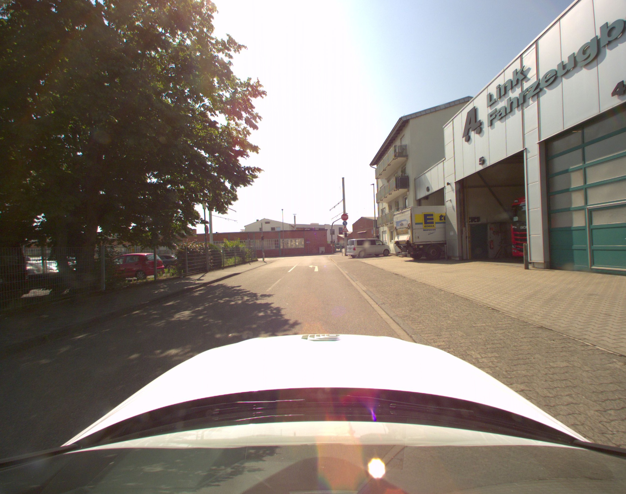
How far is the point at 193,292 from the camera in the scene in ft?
29.3

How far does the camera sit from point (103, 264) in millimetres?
7818

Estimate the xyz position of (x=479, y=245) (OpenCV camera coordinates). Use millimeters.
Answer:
(10332, 26, 14918)

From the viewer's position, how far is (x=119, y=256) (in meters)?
8.45

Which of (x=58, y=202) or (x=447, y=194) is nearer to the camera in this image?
(x=58, y=202)

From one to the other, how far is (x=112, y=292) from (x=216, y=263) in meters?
9.25

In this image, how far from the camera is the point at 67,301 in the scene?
6598 mm

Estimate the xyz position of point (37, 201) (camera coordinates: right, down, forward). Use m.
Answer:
(-7.19, -1.11, 6.02)

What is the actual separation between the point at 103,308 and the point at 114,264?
2.92 m

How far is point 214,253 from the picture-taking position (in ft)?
55.8

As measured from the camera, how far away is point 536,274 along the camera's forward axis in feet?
25.6

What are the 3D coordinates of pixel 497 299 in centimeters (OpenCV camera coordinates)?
(409, 121, 533)

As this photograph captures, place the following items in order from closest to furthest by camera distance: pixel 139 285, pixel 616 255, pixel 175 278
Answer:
pixel 616 255, pixel 139 285, pixel 175 278

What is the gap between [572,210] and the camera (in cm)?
800

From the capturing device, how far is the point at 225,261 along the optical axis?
67.2 feet

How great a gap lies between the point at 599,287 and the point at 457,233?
883 cm

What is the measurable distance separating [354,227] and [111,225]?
2580 inches

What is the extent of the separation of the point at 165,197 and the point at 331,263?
42.1 feet

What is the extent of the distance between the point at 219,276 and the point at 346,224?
19484mm

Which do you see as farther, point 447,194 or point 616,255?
point 447,194

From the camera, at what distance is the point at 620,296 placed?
15.9ft

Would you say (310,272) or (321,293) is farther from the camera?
(310,272)

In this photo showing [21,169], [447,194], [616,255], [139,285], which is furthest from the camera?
[447,194]
